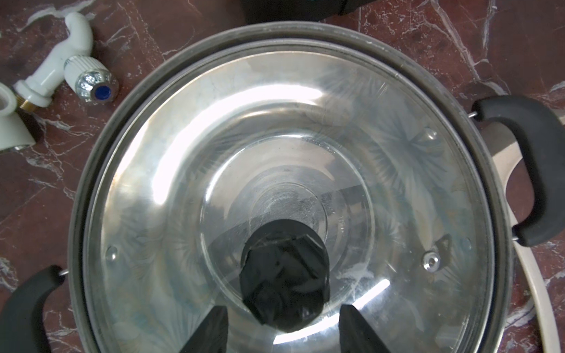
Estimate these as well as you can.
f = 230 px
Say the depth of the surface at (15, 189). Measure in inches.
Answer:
10.1 inches.
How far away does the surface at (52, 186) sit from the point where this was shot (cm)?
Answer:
25.5 centimetres.
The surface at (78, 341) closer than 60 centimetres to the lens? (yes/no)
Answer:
Yes.
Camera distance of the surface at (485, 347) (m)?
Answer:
0.131 metres.
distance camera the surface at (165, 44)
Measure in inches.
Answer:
10.2 inches.
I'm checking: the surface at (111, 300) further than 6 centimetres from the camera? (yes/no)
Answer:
Yes.
